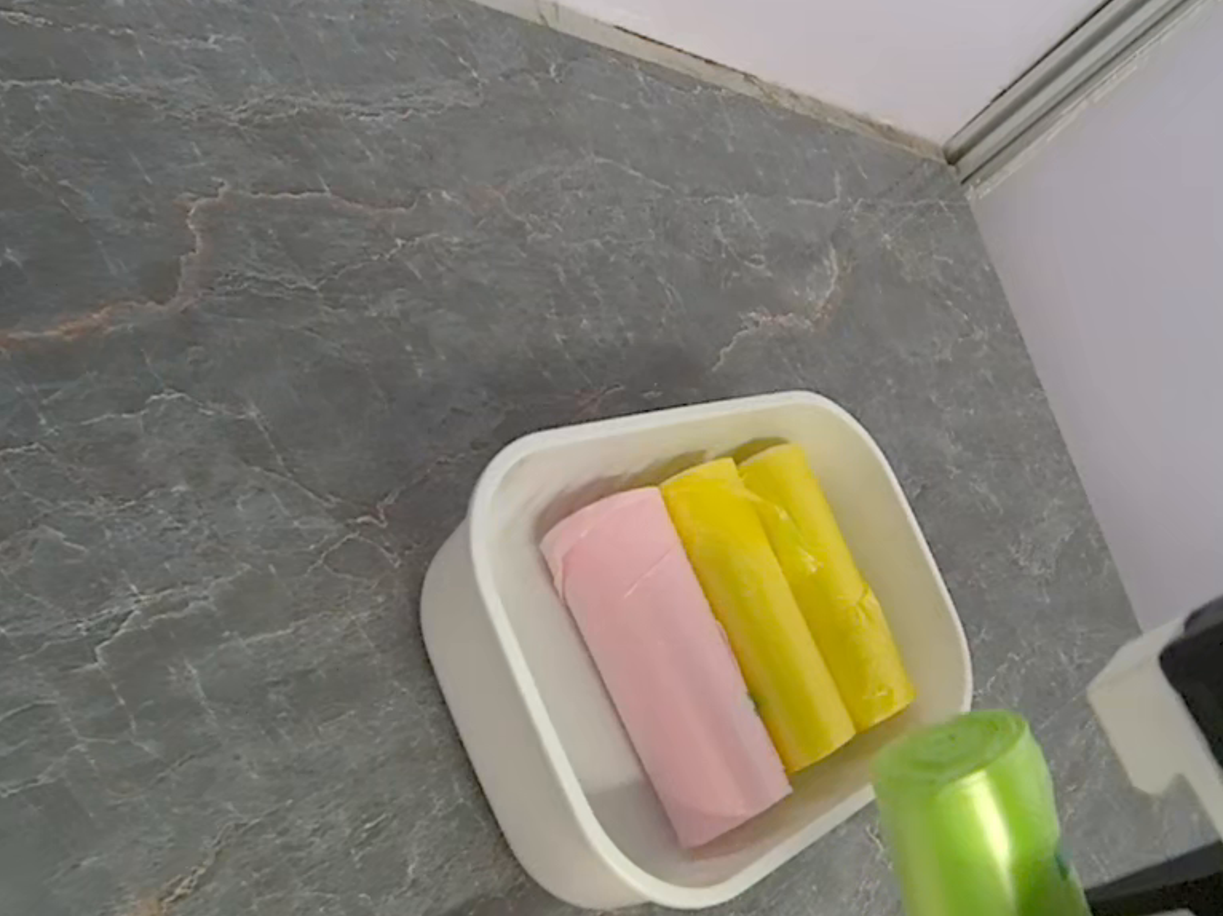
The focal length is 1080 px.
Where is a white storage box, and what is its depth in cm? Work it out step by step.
Position in the image: (524, 694)
Edge pixels: (606, 419), (783, 861)
Span in the image = √((783 − 606)² + (861 − 419)²) = 476 px
Physical span ≈ 16.9 cm
Depth = focal length × physical span / span in the image = 1080 × 16.9 / 476 = 38.3 cm
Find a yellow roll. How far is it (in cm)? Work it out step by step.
Position in the image: (716, 516)
Edge pixels: (695, 466), (823, 755)
Span in the image = √((823 − 695)² + (755 − 466)²) = 316 px
Physical span ≈ 12.2 cm
Depth = focal length × physical span / span in the image = 1080 × 12.2 / 316 = 41.7 cm
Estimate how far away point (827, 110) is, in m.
0.79
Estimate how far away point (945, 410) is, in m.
0.71
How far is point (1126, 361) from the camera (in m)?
0.82
